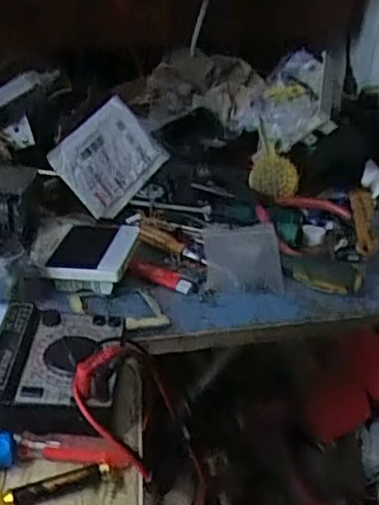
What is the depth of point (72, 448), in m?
0.451
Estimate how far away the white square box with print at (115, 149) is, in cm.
80.9
